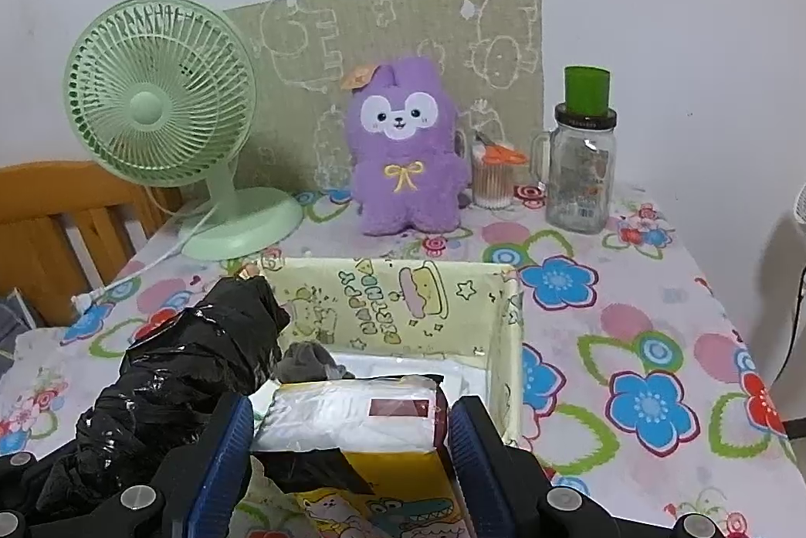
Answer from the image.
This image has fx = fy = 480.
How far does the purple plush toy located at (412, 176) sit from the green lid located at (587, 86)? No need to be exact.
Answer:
22cm
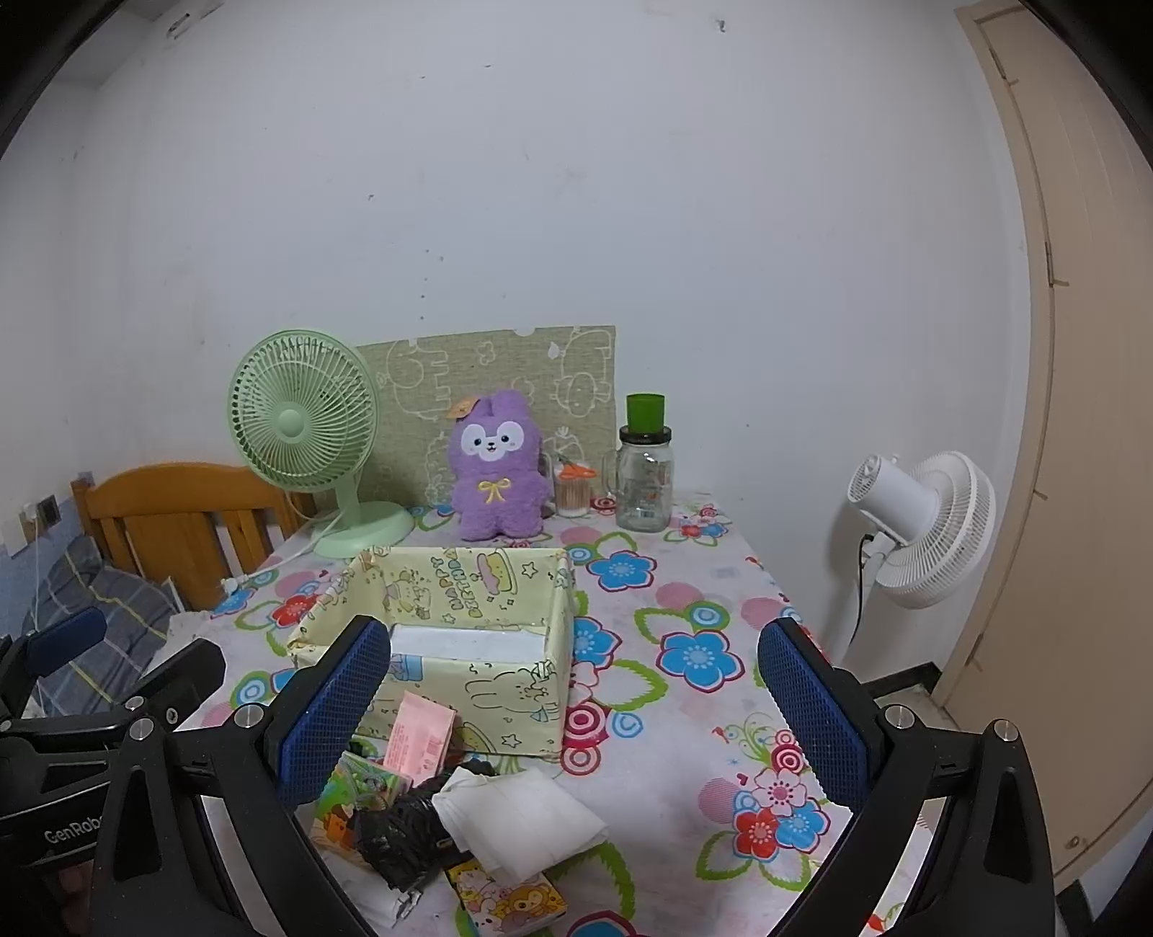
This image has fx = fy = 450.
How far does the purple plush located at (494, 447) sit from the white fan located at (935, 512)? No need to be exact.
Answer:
72cm
